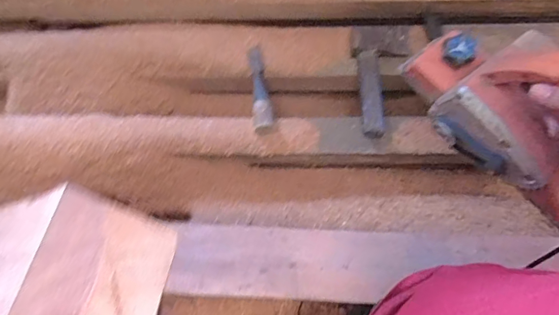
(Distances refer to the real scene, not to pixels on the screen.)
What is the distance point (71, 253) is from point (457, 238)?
2.309 feet

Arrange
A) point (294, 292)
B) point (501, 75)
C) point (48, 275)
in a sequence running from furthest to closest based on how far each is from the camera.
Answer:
point (294, 292) → point (501, 75) → point (48, 275)

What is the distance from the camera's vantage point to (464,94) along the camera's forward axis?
1.465 ft

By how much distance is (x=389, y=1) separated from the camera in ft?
2.617

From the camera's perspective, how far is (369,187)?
849 mm

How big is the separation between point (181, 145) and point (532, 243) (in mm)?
668

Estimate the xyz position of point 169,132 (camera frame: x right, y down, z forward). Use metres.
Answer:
(-0.212, -0.048, 0.788)

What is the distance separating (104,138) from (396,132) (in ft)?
1.840

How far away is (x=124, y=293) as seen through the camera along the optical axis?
0.221 metres

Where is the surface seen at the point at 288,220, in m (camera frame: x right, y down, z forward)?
(0.019, 0.127, 0.825)

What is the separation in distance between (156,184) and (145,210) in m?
0.072

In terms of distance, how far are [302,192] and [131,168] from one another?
13.77 inches

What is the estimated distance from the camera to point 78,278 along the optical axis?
20.8cm

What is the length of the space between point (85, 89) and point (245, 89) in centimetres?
35.9

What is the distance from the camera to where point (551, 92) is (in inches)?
14.57

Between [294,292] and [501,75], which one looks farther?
[294,292]

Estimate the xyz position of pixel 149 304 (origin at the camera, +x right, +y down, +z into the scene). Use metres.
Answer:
(-0.073, 0.082, 0.227)

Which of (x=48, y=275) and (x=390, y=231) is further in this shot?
(x=390, y=231)

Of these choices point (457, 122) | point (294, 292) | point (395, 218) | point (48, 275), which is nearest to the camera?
point (48, 275)

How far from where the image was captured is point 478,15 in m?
0.820

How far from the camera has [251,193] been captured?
84.1 cm

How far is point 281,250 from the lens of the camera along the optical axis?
751 mm

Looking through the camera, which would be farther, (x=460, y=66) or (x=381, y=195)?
(x=381, y=195)
